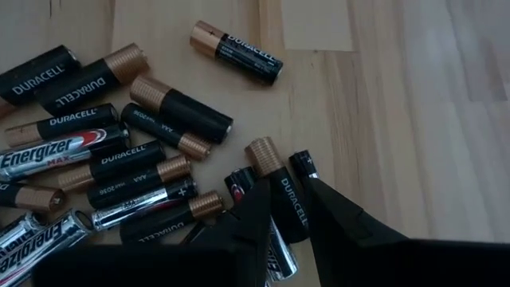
The object referred to as the black-and-copper Duracell battery near [181, 111] is roughly 4.9cm long.
